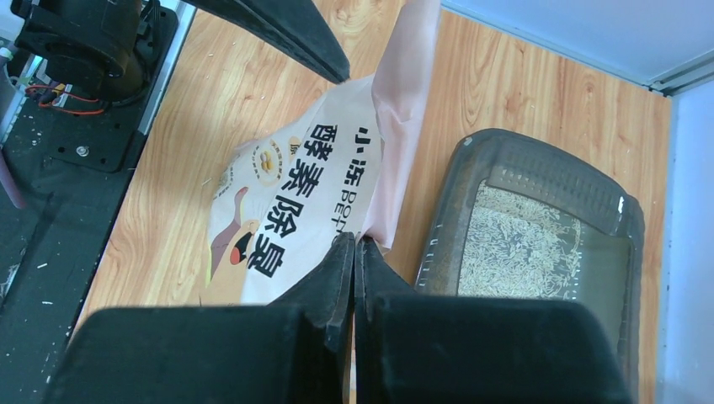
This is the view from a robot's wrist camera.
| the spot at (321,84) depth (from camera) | 44.9 cm |
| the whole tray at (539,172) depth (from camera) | 41.2 cm |
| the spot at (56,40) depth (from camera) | 26.6 cm |
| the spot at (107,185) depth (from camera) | 37.7 cm |
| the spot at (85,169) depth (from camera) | 37.3 cm |
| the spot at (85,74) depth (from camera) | 29.7 cm |
